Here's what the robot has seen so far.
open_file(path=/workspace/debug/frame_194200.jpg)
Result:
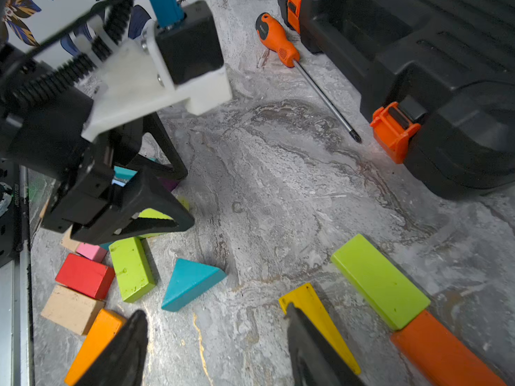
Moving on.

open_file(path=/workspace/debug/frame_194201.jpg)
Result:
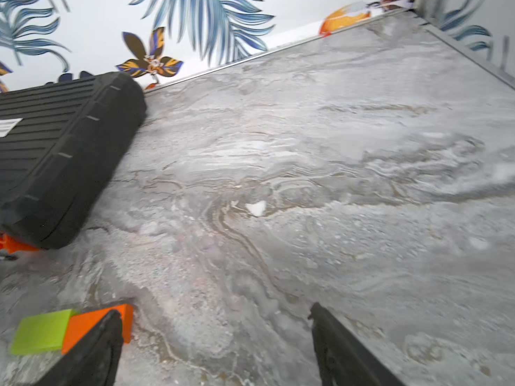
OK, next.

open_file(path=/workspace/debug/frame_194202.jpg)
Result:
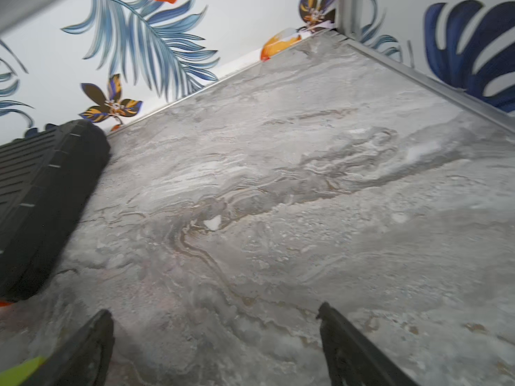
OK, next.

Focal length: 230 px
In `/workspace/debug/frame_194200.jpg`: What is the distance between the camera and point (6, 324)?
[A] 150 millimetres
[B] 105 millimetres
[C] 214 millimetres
C
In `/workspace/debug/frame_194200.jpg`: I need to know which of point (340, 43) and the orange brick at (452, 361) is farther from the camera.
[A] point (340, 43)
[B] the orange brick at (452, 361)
A
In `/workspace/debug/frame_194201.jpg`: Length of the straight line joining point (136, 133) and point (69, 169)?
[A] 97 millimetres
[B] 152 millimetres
B
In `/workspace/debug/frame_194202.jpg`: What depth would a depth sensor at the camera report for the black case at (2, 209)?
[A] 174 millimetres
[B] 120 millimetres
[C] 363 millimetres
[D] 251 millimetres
D
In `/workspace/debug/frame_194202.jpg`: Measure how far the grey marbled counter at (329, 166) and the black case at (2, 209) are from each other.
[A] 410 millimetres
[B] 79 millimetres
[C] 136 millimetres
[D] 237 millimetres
A
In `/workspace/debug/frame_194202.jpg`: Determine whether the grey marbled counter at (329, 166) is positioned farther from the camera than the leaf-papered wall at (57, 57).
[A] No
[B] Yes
A
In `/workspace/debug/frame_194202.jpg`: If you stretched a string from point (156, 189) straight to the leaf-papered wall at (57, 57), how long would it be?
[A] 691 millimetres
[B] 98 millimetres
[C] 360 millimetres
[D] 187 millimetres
C
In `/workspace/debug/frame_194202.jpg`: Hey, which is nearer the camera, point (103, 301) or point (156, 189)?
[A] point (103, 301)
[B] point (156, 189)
A
